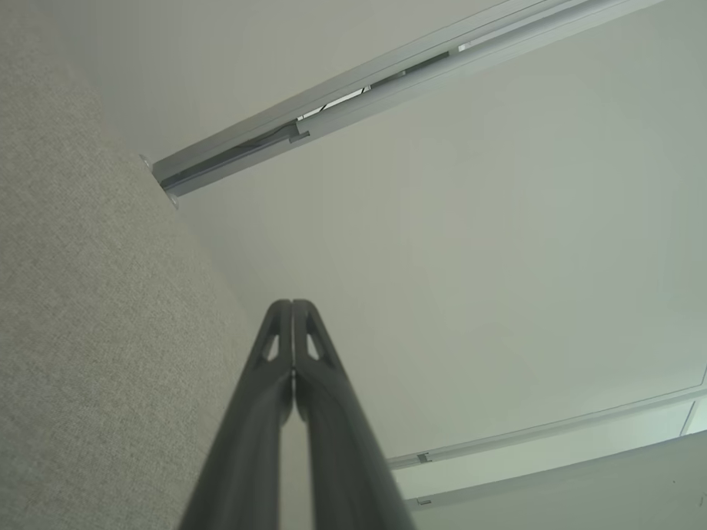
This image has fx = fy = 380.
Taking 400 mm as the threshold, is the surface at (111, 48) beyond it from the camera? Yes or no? Yes
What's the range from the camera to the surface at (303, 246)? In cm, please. 74.0 cm
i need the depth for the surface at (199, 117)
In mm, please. 576 mm
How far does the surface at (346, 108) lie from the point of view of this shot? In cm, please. 61.7 cm
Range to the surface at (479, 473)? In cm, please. 112.6 cm
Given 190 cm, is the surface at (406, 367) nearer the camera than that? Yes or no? Yes
